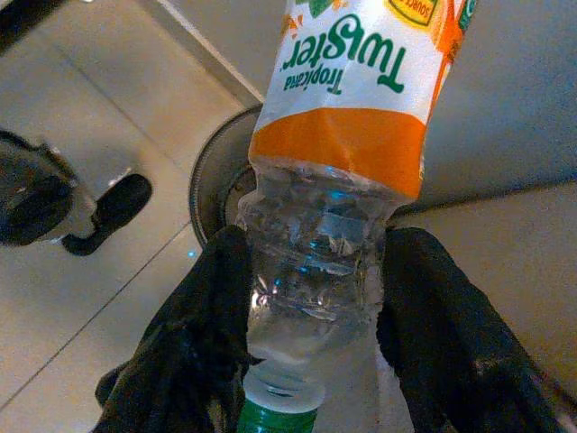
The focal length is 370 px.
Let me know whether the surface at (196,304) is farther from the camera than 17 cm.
No.
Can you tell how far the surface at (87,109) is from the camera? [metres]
It's 0.654 m away.
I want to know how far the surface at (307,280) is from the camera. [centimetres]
I'd estimate 9.3 cm.
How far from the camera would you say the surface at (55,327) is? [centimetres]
62.0 cm or so.
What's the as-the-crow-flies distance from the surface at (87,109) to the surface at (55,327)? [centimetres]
The distance is about 38.4 cm.
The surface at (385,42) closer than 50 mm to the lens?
No.
